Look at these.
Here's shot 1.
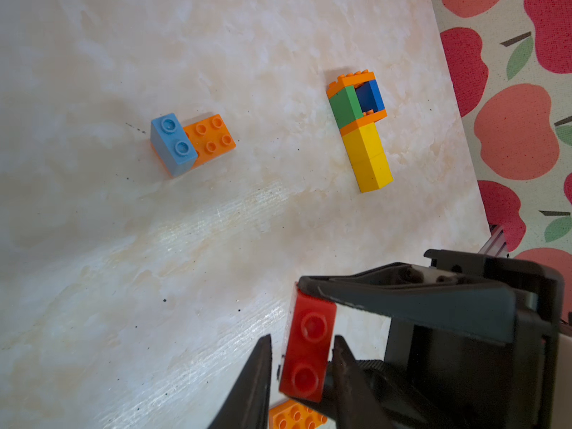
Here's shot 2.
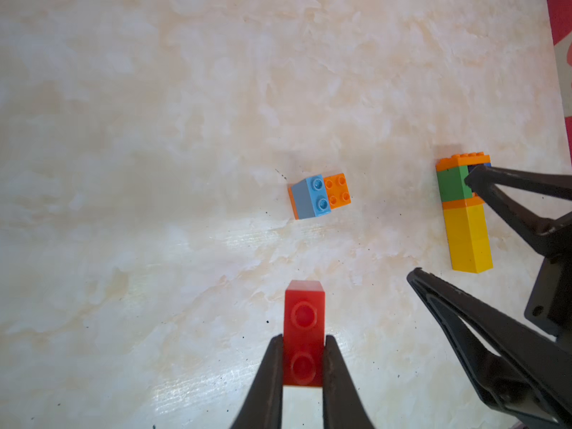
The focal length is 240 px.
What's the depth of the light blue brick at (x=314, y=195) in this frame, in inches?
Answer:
From the viewpoint of this photo, the light blue brick at (x=314, y=195) is 7.9 inches away.
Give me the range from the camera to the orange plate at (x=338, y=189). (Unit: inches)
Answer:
From the viewpoint of this photo, the orange plate at (x=338, y=189) is 9.2 inches away.
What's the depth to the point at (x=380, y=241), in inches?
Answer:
The estimated depth of the point at (x=380, y=241) from the camera is 10.8 inches.
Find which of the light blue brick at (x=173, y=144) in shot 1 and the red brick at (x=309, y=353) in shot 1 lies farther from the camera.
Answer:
Of the light blue brick at (x=173, y=144) in shot 1 and the red brick at (x=309, y=353) in shot 1, the more distant from the viewpoint is the light blue brick.
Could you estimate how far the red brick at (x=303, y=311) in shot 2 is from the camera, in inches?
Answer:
Relative to the camera, the red brick at (x=303, y=311) in shot 2 sits at a depth of 3.4 inches.
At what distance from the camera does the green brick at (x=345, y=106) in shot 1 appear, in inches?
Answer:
The green brick at (x=345, y=106) in shot 1 is at a depth of 11.5 inches.
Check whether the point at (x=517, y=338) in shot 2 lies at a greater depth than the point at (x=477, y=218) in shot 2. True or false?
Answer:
false
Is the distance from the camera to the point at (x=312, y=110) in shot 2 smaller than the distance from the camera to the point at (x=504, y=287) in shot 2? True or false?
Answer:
true
